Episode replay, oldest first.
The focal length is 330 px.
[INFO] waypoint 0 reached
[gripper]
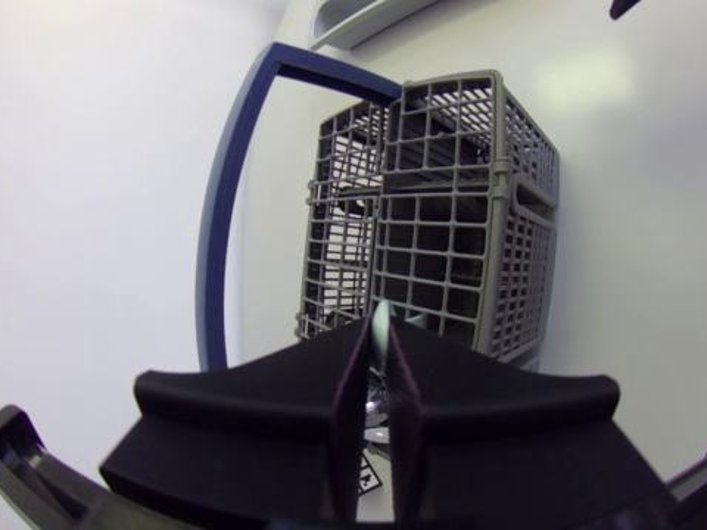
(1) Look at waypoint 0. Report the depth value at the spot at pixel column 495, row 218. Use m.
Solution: 0.136
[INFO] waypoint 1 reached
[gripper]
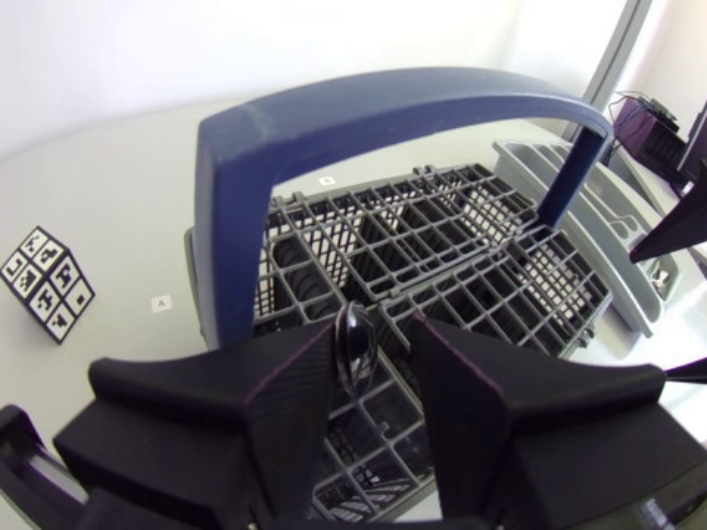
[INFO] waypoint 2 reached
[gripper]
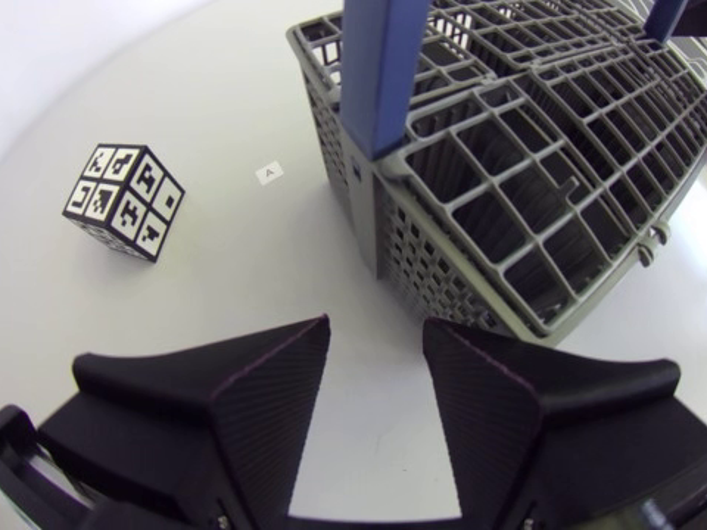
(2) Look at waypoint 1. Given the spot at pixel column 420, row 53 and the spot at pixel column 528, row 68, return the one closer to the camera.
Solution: spot at pixel column 420, row 53
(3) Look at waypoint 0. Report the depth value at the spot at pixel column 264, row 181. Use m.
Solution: 0.580
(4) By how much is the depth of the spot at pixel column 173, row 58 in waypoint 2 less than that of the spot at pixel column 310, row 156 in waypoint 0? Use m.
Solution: 0.168
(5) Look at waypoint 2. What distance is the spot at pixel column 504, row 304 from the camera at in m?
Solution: 0.082
